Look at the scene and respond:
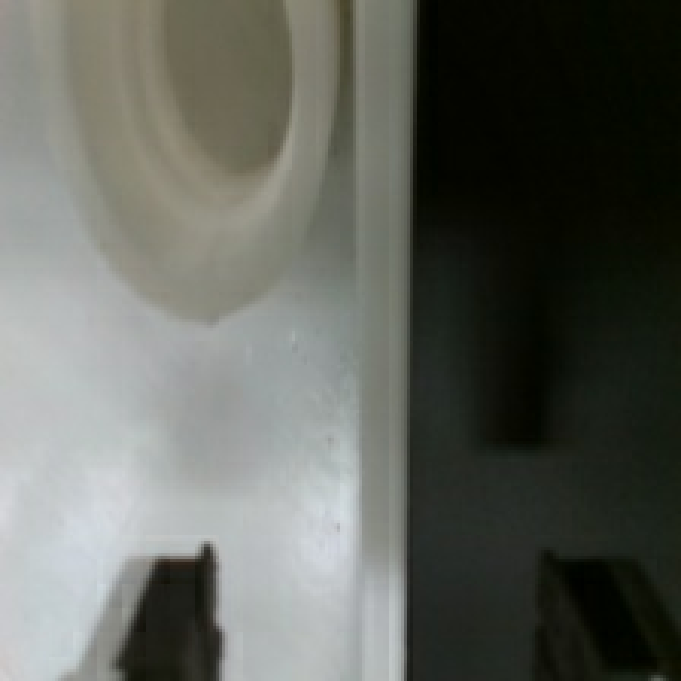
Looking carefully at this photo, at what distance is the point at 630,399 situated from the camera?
0.339ft

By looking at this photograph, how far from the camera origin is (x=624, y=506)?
10.9 cm

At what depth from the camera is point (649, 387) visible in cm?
10.3

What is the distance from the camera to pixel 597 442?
0.347 ft

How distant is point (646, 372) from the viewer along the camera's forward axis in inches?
4.01

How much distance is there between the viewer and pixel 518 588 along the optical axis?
11.5 centimetres

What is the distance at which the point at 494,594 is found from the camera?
0.116 meters
